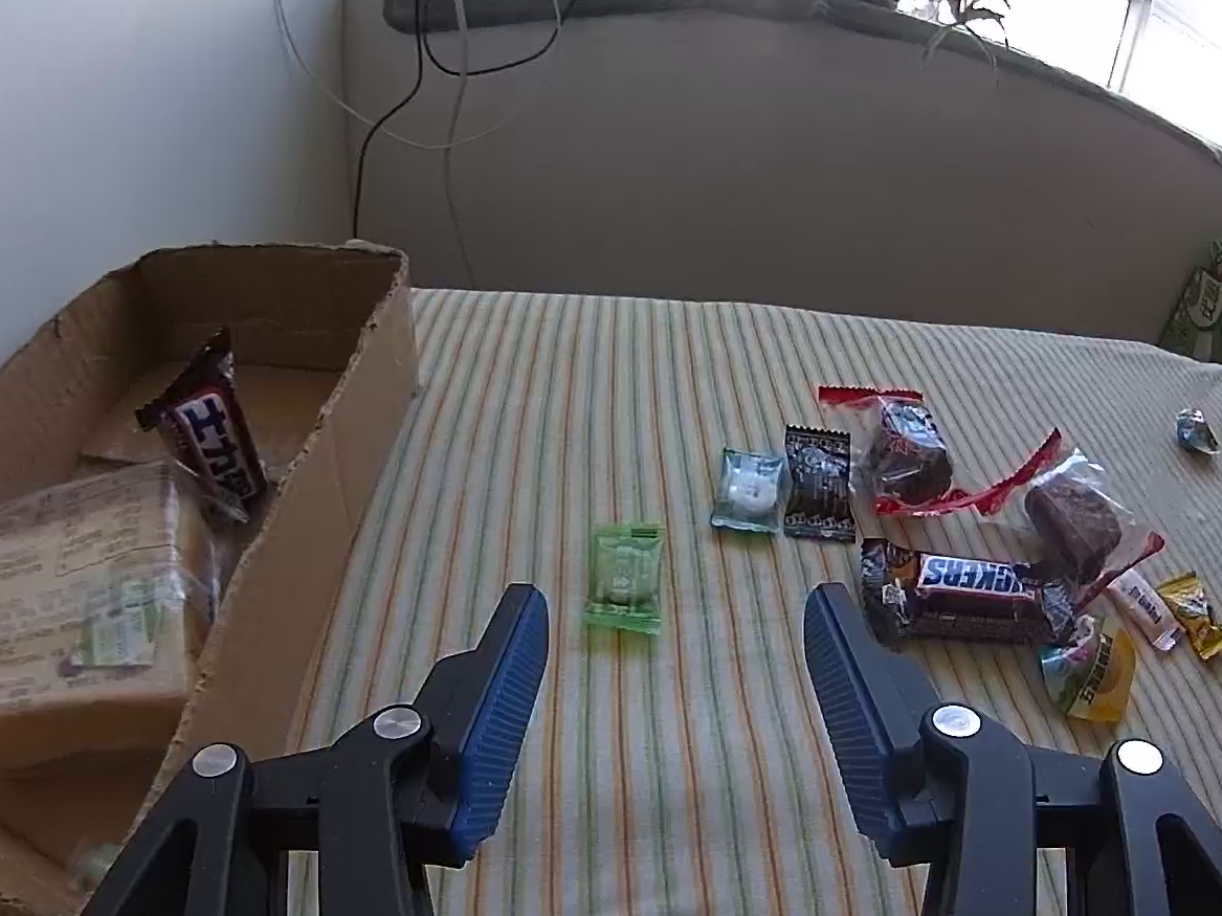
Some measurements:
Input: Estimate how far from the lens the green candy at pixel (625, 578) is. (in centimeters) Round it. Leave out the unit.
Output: 21
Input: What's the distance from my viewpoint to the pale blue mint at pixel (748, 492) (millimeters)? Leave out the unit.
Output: 242
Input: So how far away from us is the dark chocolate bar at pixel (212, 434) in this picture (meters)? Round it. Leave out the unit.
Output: 0.16
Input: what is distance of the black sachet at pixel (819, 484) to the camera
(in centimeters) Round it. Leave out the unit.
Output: 25
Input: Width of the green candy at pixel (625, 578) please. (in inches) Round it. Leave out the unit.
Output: 1
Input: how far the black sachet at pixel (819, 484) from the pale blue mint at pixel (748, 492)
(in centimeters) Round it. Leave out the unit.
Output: 3
